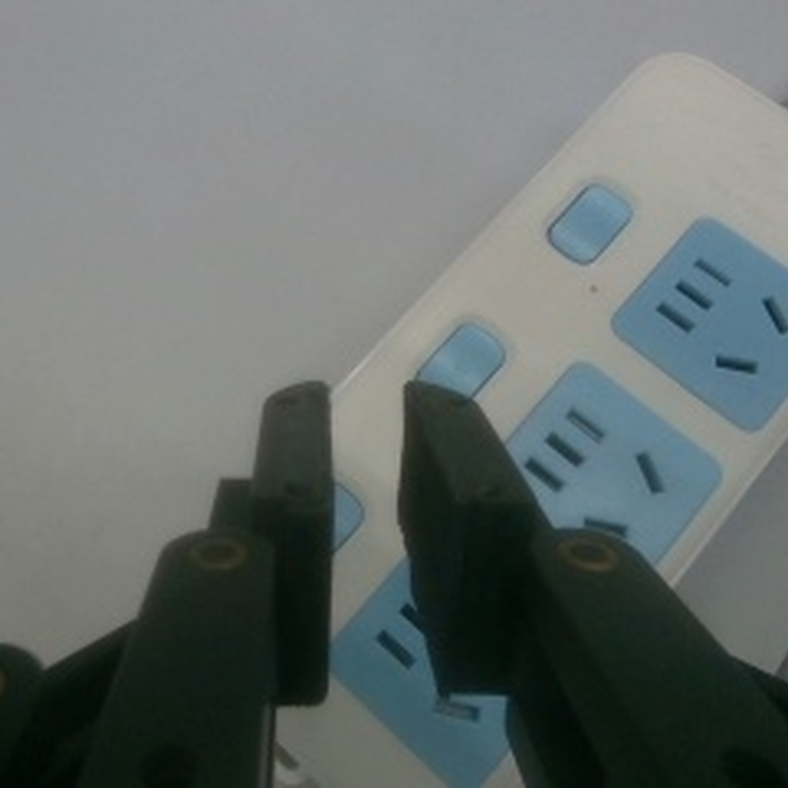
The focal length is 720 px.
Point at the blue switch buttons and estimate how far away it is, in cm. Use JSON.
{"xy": [464, 356], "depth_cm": 14.2}
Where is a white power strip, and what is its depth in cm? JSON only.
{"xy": [655, 198], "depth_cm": 15.0}
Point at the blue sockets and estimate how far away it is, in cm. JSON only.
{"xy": [727, 323], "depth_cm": 14.1}
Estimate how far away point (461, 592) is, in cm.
7.5
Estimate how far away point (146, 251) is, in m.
0.185
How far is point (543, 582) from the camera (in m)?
0.067
